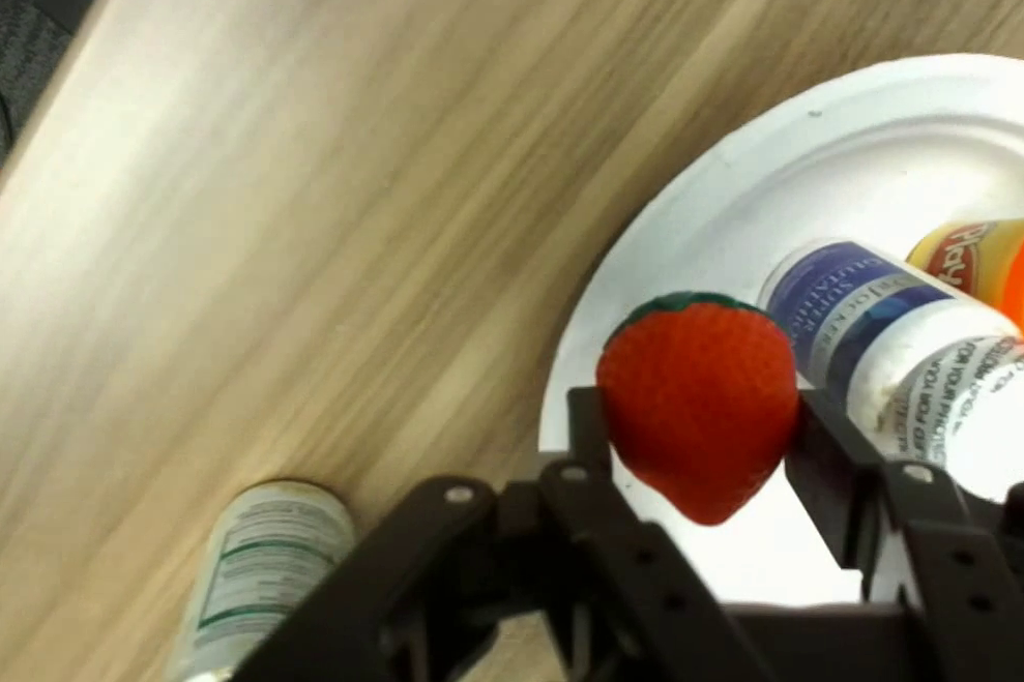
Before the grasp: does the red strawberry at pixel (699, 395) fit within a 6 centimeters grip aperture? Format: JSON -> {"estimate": true}
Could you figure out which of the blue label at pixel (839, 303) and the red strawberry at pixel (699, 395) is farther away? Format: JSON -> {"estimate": "blue label"}
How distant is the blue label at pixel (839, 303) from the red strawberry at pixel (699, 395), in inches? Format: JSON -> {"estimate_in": 2.9}
